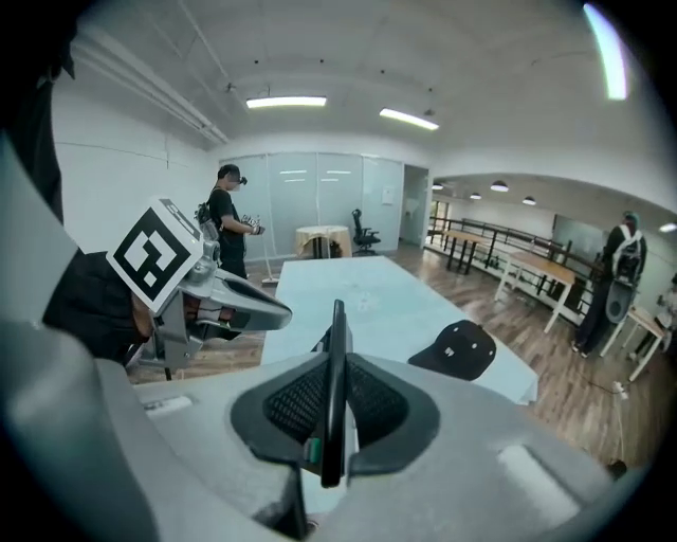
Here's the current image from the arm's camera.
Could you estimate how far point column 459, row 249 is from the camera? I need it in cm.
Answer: 383.9
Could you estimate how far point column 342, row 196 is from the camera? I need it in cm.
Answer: 342.0
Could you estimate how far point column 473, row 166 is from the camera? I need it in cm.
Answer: 256.9
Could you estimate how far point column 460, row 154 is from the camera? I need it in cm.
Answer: 274.0
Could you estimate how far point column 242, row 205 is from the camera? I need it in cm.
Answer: 293.6
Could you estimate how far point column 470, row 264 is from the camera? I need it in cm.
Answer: 266.8
